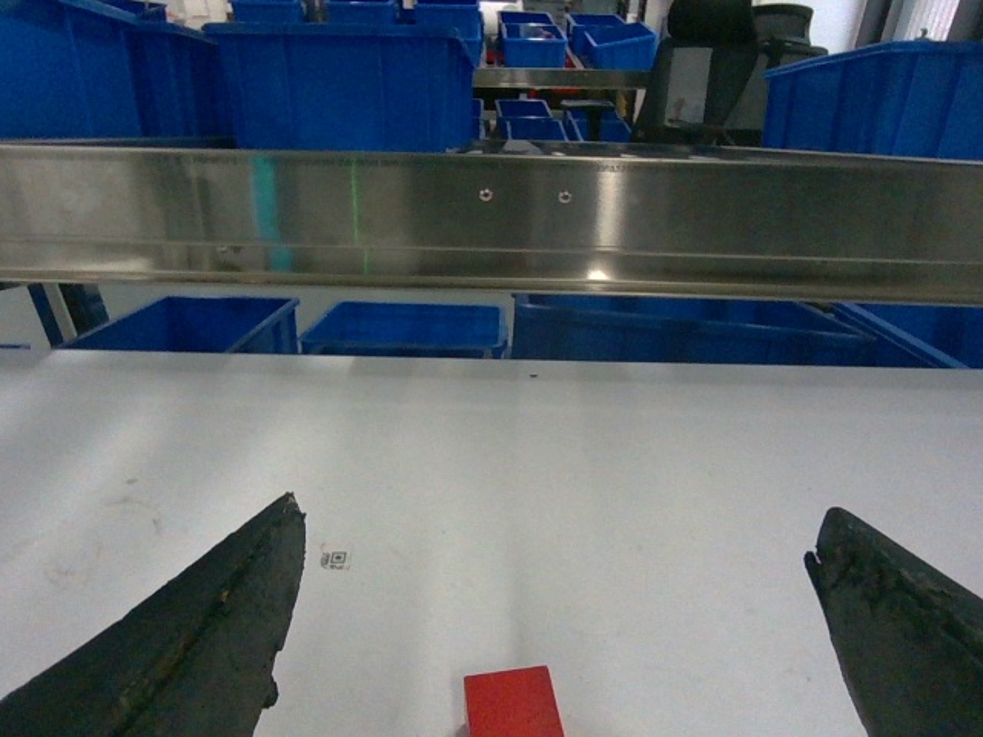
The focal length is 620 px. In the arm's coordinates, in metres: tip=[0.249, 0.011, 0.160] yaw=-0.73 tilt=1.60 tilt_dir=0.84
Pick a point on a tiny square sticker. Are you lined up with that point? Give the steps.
Tiny square sticker: at (334, 561)
Spot straight below the gripper: below the picture
Error right in the picture ~ -0.106 m
Error up in the picture ~ 0.174 m
Picture right, in the arm's axes = (cos(yaw), sin(yaw)) = (cos(-0.73), sin(-0.73)) = (0.745, -0.667)
Picture up, in the arm's axes = (-sin(yaw), cos(yaw)) = (0.667, 0.745)
Move = error right * picture right + error up * picture up = -0.106 * (0.745, -0.667) + 0.174 * (0.667, 0.745) = (0.037, 0.200) m
Target = tip + move = (0.249, 0.011) + (0.037, 0.200) = (0.286, 0.211) m
Length of the move = sqrt(0.037**2 + 0.200**2) = 0.203 m
Lined up (within 0.02 m)? 0.203 >= 0.02, so no
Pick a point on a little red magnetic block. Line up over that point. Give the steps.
Little red magnetic block: at (512, 702)
Spot straight below the gripper: below the picture
Error right in the picture ~ -0.007 m
Error up in the picture ~ 0.073 m
Picture right, in the arm's axes = (cos(yaw), sin(yaw)) = (cos(-0.73), sin(-0.73)) = (0.745, -0.667)
Picture up, in the arm's axes = (-sin(yaw), cos(yaw)) = (0.667, 0.745)
Move = error right * picture right + error up * picture up = -0.007 * (0.745, -0.667) + 0.073 * (0.667, 0.745) = (0.043, 0.059) m
Target = tip + move = (0.249, 0.011) + (0.043, 0.059) = (0.292, 0.070) m
Length of the move = sqrt(0.043**2 + 0.059**2) = 0.073 m
Lined up before moving (within 0.02 m)? 0.073 >= 0.02, so no
